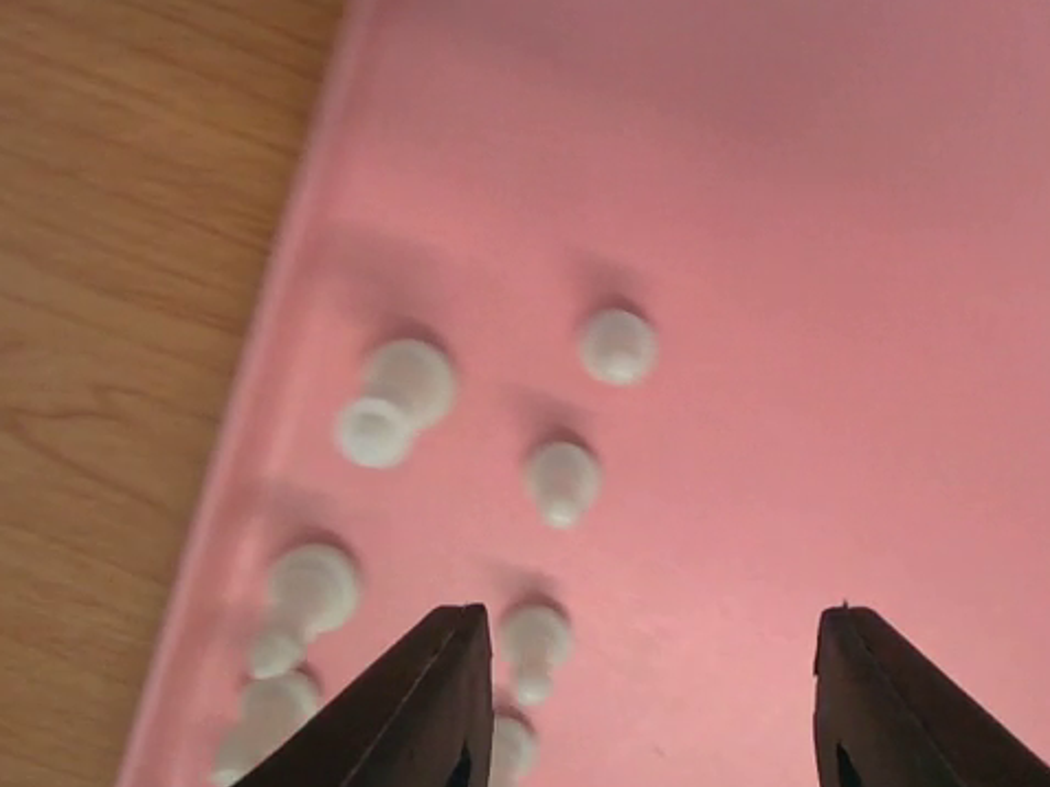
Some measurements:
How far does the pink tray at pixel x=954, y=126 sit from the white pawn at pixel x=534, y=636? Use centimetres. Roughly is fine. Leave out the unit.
15
